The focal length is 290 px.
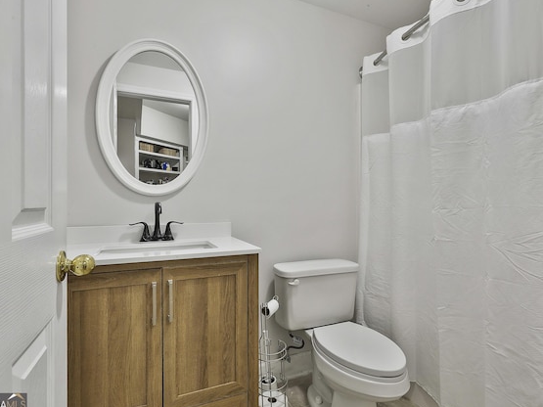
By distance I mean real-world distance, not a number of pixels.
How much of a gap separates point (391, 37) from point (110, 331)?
2.06 metres

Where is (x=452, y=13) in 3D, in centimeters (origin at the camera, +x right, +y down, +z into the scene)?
(83, -87, 132)

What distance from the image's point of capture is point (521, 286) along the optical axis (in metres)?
1.08

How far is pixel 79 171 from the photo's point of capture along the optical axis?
1457mm

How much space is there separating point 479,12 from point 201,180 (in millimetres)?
1539

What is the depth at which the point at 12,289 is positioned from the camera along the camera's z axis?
0.38 meters

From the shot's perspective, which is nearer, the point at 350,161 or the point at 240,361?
the point at 240,361

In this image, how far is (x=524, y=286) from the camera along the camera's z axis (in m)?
1.07

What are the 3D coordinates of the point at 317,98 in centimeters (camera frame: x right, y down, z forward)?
(32, -72, 201)

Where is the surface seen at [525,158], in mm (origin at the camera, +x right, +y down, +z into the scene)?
(951, -169, 1069)

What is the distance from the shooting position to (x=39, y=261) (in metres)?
0.48

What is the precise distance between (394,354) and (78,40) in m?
2.15

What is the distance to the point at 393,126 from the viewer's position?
67.7 inches

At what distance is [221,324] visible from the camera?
1.25 metres

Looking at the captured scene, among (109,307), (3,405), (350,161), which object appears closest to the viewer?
(3,405)

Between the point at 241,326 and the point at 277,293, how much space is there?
516 millimetres

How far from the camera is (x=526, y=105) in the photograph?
1.06 meters

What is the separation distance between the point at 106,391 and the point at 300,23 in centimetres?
222

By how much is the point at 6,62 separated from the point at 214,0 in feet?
5.49

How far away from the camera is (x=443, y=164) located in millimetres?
1389

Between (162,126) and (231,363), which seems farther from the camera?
(162,126)

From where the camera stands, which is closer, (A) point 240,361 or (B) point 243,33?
(A) point 240,361

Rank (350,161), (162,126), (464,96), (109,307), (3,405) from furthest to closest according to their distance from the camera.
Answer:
(350,161) → (162,126) → (464,96) → (109,307) → (3,405)
